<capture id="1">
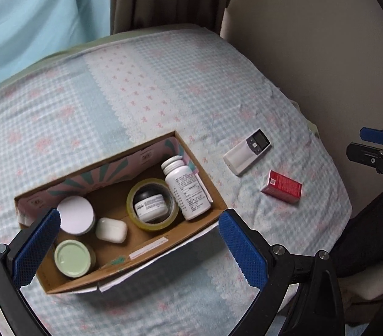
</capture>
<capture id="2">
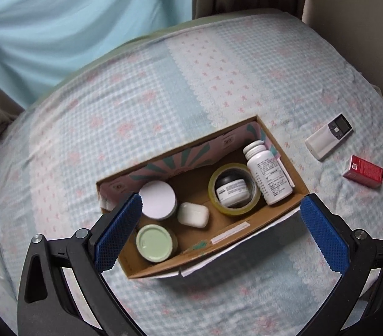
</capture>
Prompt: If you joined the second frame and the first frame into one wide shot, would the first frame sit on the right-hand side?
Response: Yes.

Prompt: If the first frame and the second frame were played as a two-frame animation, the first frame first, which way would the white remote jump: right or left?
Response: Right.

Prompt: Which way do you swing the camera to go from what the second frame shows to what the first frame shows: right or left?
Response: Right.

